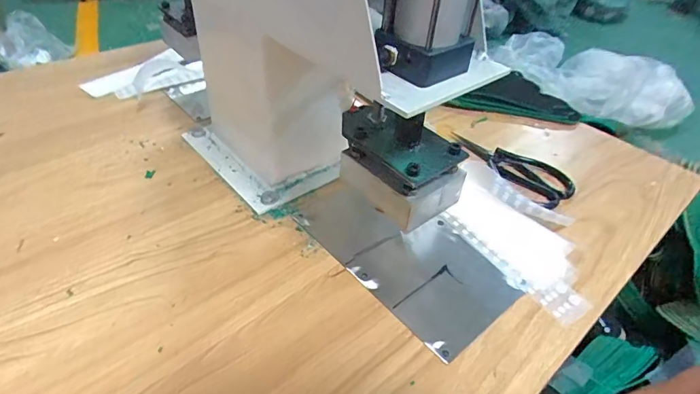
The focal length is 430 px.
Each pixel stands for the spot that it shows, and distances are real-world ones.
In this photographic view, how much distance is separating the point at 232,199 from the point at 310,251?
0.127 metres

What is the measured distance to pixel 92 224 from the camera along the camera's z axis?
0.480 metres

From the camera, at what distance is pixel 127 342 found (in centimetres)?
38.2

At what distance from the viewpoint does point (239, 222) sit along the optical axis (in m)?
0.500

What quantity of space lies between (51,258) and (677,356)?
3.573ft

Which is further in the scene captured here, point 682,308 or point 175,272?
point 682,308

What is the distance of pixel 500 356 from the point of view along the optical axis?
396mm

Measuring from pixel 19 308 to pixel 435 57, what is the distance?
0.434 metres

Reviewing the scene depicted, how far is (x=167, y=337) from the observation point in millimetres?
386

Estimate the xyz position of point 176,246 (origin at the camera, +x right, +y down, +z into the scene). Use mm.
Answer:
(-189, 55, 468)

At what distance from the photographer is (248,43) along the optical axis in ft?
1.562

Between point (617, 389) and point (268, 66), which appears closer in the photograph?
point (268, 66)

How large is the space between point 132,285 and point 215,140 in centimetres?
24.5

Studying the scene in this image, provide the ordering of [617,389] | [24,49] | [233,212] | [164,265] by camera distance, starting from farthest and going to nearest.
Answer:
[24,49], [617,389], [233,212], [164,265]

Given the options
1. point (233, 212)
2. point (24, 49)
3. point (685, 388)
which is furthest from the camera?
point (24, 49)

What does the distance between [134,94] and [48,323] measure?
40.5 cm

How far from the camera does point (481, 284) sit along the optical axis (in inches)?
18.16

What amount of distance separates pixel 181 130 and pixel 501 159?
463mm

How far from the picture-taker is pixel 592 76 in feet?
6.462

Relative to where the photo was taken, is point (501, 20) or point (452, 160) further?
point (501, 20)

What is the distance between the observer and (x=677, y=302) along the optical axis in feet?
2.995

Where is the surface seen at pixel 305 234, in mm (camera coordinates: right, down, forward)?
(-51, 43, 495)

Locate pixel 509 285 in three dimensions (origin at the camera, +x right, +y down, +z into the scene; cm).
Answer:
(17.1, 9.5, 45.9)
